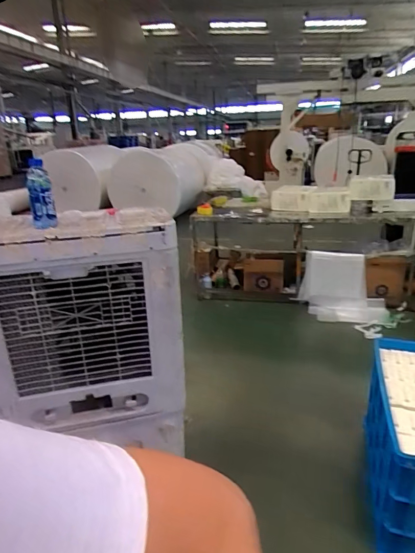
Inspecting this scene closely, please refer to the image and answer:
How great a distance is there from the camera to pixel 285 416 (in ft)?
7.754

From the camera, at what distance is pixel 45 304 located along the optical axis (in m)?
1.197

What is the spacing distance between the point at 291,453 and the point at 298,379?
1.608 feet

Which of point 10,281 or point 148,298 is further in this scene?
point 148,298

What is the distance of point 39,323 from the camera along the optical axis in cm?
121.5

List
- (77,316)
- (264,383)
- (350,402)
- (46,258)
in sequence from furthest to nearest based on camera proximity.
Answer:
(264,383)
(350,402)
(77,316)
(46,258)

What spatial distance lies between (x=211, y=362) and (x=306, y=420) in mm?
755

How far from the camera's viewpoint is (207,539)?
277 millimetres

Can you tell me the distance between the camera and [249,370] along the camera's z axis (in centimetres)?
267.5

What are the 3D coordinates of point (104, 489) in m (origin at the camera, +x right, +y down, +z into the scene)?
(-0.059, 0.122, 0.215)

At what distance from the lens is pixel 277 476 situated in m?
2.098

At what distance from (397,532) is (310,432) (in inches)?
33.80

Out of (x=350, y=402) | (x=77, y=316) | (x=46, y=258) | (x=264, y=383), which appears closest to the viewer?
(x=46, y=258)

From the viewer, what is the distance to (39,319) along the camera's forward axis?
1210 mm

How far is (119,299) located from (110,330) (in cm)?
12.3

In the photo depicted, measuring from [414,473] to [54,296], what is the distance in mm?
1326

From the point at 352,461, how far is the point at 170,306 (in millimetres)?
1452

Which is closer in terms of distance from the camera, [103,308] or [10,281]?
[10,281]

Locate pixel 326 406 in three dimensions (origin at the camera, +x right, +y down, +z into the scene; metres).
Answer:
(0.729, 0.798, 2.316)

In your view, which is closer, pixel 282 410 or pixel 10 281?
pixel 10 281

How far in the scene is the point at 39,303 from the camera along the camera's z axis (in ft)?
3.905

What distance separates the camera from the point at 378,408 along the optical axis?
5.626ft

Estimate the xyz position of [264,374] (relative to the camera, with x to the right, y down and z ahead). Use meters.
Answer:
(0.401, 0.683, 2.634)
